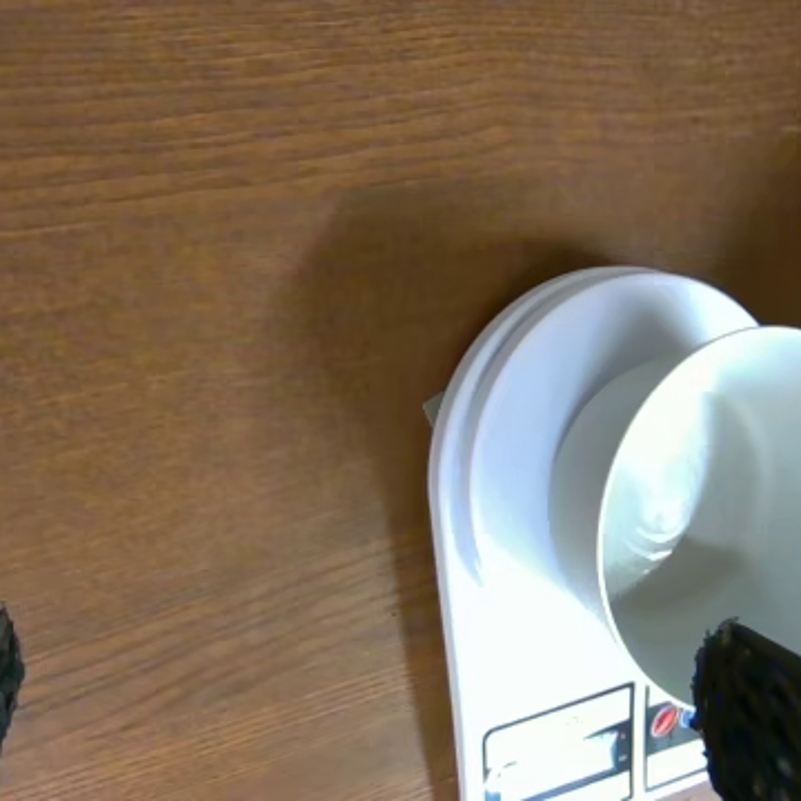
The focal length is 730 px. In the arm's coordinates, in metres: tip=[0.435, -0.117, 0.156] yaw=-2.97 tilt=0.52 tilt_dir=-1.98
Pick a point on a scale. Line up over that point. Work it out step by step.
Scale: at (570, 733)
Going straight down, the gripper lands at: (227, 483)
Error right in the image ≈ 0.130 m
Error up in the image ≈ -0.101 m
Image right, in the arm's axes = (cos(yaw), sin(yaw)) = (cos(-2.97), sin(-2.97)) = (-0.985, -0.171)
Image up, in the arm's axes = (-sin(yaw), cos(yaw)) = (0.171, -0.985)
Move = error right · image right + error up · image up = 0.130 · (-0.985, -0.171) + (-0.101) · (0.171, -0.985) = (-0.145, 0.077) m
Goal = tip + move = (0.435, -0.117) + (-0.145, 0.077) = (0.290, -0.040) m
Distance to move = √((-0.145)² + 0.077²) = 0.164 m
Lined up already (within 0.02 m)? 0.164 ≥ 0.02, so no
